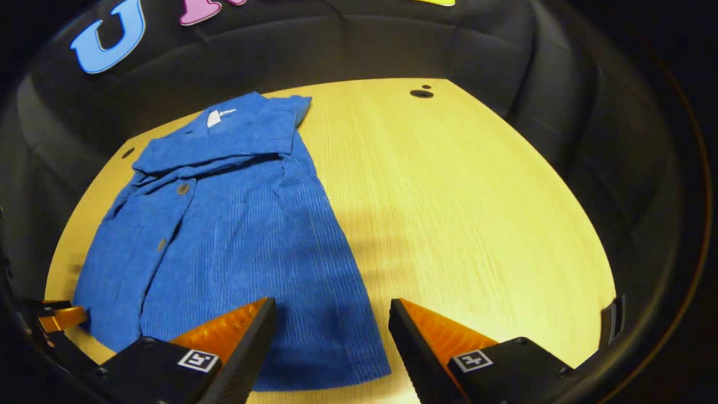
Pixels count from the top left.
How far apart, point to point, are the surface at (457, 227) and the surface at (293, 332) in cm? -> I get 19.8 cm.
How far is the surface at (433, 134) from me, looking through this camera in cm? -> Maybe 35.8 cm.
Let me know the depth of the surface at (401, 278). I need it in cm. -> It's 20.0 cm away.
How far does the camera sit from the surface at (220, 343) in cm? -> Somewhere near 7.7 cm.
